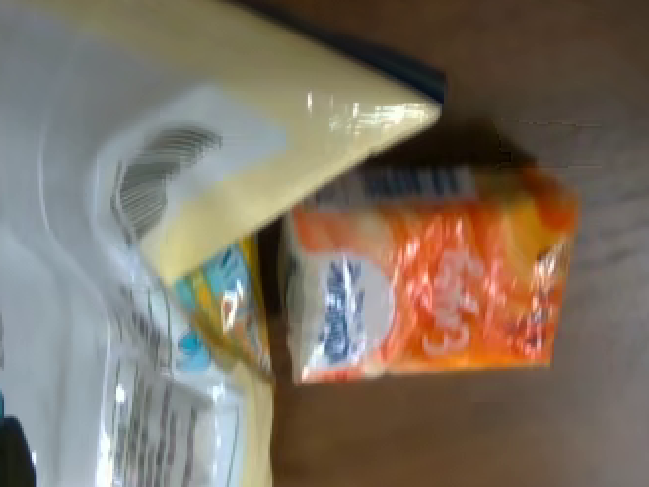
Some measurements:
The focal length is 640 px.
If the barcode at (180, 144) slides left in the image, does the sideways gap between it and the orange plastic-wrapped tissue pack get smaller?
No.
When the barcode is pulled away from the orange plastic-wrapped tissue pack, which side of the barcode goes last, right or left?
Right.
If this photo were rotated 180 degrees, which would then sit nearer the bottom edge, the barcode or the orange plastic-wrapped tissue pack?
The barcode.
